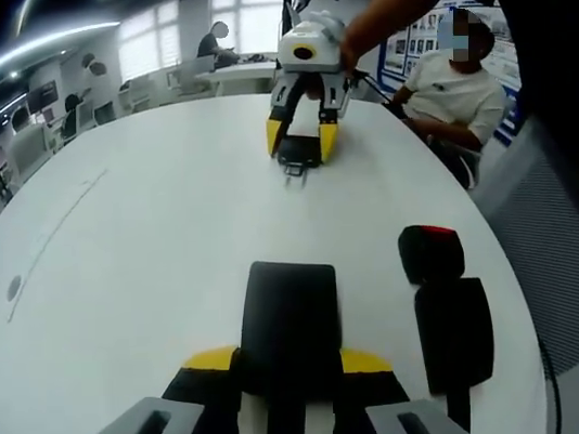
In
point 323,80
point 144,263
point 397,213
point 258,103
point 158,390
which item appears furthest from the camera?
point 258,103

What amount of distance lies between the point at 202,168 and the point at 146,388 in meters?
0.250

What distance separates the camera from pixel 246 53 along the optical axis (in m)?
3.147

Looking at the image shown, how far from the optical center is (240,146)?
32.3 centimetres

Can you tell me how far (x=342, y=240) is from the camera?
18.8cm

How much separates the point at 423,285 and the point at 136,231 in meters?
0.257

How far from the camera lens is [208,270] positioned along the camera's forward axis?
0.162m

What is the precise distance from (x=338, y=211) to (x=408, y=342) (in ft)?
0.435

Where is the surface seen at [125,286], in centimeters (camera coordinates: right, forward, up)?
(-13.3, 14.4, -5.3)

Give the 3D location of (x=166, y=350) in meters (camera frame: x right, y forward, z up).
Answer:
(-0.079, 0.112, -0.083)

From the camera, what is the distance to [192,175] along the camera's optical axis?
262 millimetres

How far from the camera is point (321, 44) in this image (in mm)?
222

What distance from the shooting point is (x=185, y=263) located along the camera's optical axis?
166 mm

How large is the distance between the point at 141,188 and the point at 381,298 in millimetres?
289

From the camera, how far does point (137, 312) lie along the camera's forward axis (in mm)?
129

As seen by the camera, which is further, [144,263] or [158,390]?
[144,263]

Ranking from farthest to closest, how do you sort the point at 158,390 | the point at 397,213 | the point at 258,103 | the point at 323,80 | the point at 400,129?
the point at 258,103 → the point at 400,129 → the point at 323,80 → the point at 397,213 → the point at 158,390

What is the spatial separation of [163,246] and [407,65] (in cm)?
331.7

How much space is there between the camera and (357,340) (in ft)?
0.408

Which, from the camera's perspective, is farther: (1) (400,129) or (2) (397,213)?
(1) (400,129)

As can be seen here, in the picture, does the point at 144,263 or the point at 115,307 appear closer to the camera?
the point at 115,307

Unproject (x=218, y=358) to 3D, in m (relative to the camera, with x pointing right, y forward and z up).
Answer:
(-0.031, 0.083, -0.062)

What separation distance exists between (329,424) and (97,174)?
1.500ft
